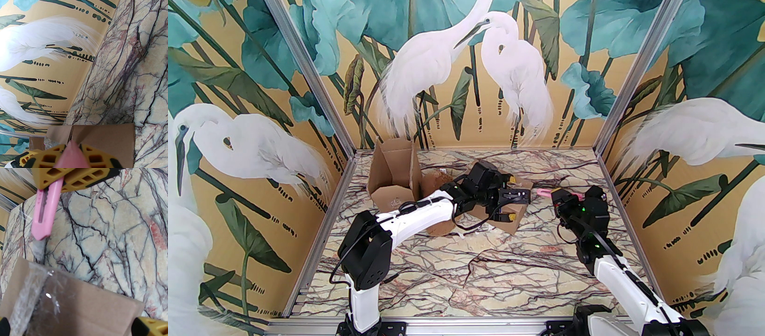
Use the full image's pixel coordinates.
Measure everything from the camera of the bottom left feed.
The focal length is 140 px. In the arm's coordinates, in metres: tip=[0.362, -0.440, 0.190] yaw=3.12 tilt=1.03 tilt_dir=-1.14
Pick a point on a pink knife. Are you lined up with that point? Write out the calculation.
Pink knife: pixel (44, 213)
Spot straight below the gripper: (121, 314)
Error right in the picture: about -0.011 m
Error up in the picture: about 0.089 m
Picture right, in the arm's axes = (cos(yaw), sin(yaw)) = (cos(3.12), sin(3.12)) = (-1.000, 0.022)
Picture up, in the arm's axes = (-sin(yaw), cos(yaw)) = (-0.022, -1.000)
Move = error right * picture right + error up * picture up = -0.011 * (-1.000, 0.022) + 0.089 * (-0.022, -1.000) = (0.009, -0.089) m
New position = tip + move = (0.362, -0.440) + (0.009, -0.089) = (0.371, -0.529) m
Distance to move = sqrt(0.009^2 + (-0.089)^2) = 0.089 m
Lined up (within 0.02 m)? 0.089 >= 0.02, so no
